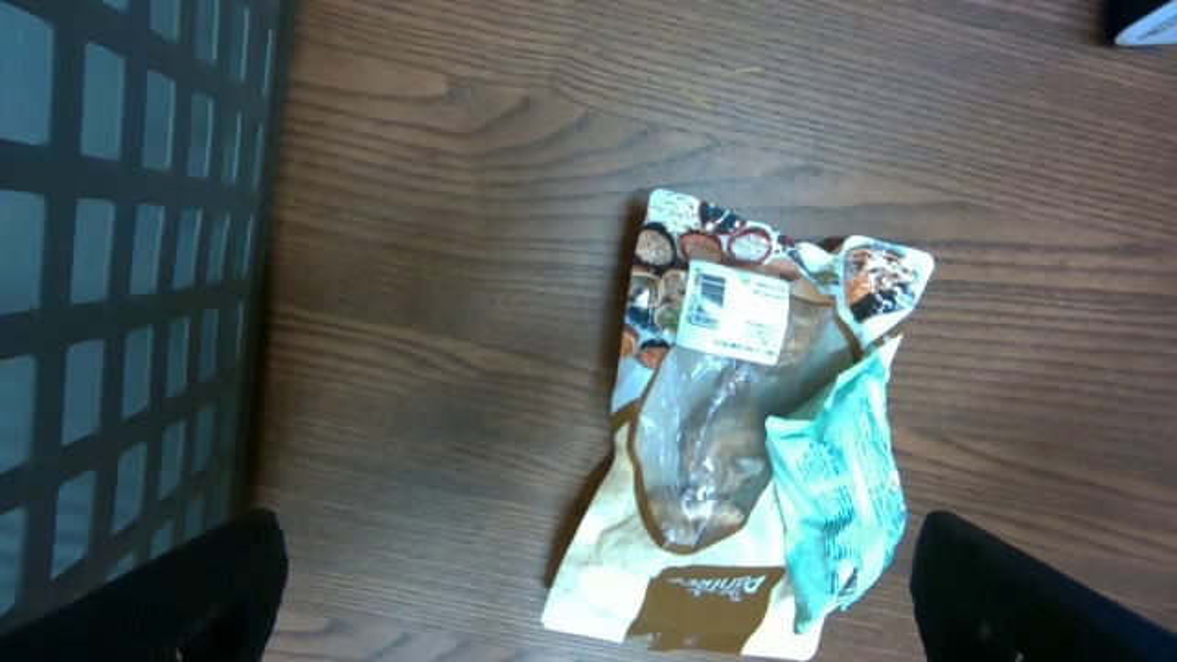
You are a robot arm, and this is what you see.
<question>Would the gripper, opening to 7 cm, be too small for the white barcode label at (732, 322)?</question>
<answer>no</answer>
<question>Going from the white barcode label at (732, 322) to the packet at (742, 530), what are the camera-frame left/right, up/down and forward/back distances? Report lengths in cm. Round it. Use signs: + is left and down and forward.</question>
<answer>(-1, 10, 2)</answer>
